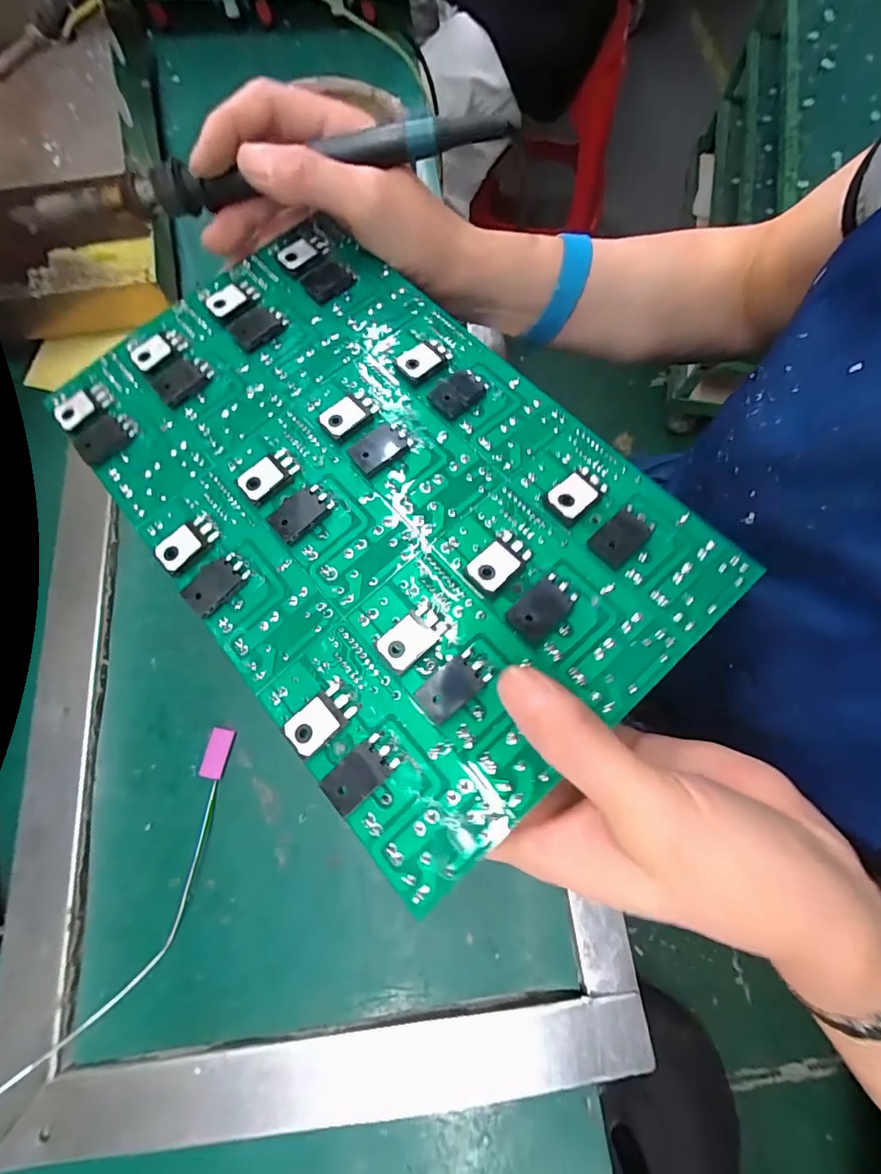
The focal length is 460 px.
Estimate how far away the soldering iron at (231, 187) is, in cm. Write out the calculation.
Edges: (12, 219), (514, 129)
True span parallel to the image plane ≈ 24.0 cm
Span in pixels = √((514 − 12)² + (219 − 129)²) = 510 px
Depth = focal length × true span / span in pixels = 460 × 24.0 / 510 = 21.6 cm
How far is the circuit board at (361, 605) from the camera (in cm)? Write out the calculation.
Edges: (115, 346), (555, 786)
True span parallel to the image plane ≈ 26.7 cm
Span in pixels = √((555 − 115)² + (786 − 346)²) = 622 px
Depth = focal length × true span / span in pixels = 460 × 26.7 / 622 = 19.7 cm
